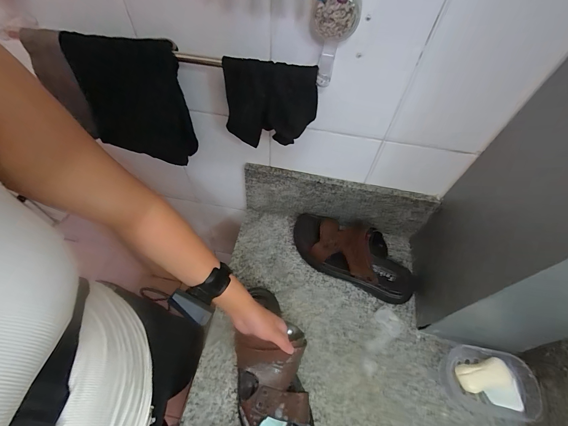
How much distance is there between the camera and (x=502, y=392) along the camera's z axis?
0.48m

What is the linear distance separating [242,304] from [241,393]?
147 millimetres

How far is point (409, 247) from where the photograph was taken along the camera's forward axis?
675 millimetres

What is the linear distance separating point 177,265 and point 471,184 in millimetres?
538

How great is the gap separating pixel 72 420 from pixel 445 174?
2.058 feet

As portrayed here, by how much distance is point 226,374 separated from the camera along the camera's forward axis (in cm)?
50.5

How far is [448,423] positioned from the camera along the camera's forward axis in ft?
1.60

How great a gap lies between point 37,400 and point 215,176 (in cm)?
47.0

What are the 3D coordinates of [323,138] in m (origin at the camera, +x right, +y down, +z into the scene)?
(0.072, -0.135, 0.511)

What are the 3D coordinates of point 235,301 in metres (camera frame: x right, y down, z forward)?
(-0.081, 0.147, 0.467)

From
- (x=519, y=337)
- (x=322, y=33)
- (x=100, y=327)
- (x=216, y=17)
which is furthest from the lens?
(x=519, y=337)

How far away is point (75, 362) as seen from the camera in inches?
11.04

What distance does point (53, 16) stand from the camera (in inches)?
15.99

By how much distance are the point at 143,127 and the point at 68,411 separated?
1.288 ft

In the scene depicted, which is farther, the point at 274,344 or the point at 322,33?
the point at 274,344

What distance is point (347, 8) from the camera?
12.46 inches

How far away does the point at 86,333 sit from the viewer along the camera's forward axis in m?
0.30

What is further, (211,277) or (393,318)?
(393,318)

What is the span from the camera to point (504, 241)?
0.52 meters

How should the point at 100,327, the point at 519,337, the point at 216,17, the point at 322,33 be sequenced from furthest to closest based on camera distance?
the point at 519,337
the point at 216,17
the point at 322,33
the point at 100,327

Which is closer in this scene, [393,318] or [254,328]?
[254,328]

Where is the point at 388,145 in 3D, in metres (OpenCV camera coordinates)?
(0.185, -0.120, 0.498)

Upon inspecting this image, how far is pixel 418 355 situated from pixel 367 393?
0.13m
